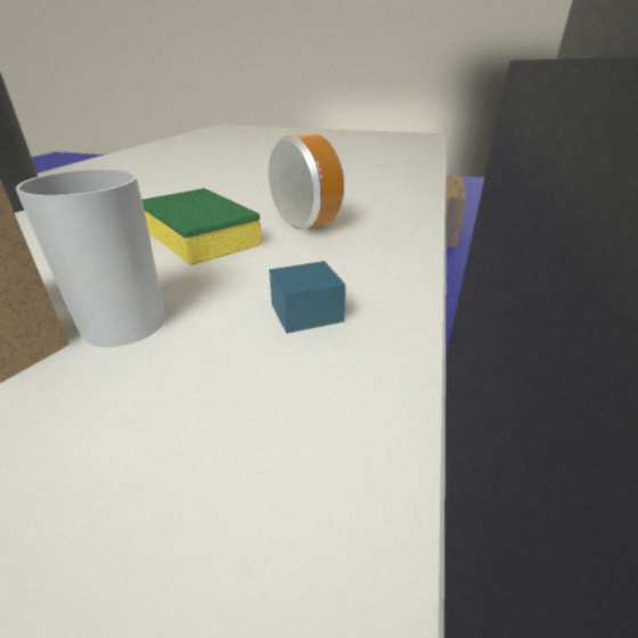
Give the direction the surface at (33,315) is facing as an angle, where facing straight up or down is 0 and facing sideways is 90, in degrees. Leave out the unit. 90
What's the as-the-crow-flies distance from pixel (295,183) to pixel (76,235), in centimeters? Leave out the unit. 21
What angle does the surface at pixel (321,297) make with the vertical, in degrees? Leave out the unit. 0
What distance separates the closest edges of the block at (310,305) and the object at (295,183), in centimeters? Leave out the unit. 10
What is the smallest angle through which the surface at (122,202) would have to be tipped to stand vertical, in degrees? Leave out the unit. 1
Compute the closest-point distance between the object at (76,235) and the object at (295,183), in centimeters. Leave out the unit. 16
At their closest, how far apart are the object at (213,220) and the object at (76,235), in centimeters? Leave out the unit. 6
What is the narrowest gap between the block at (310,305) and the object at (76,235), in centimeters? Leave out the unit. 7
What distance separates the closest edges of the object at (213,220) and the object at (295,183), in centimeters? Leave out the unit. 4
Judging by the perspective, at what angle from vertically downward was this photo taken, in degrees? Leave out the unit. 57
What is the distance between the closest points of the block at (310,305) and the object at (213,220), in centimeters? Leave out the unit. 9
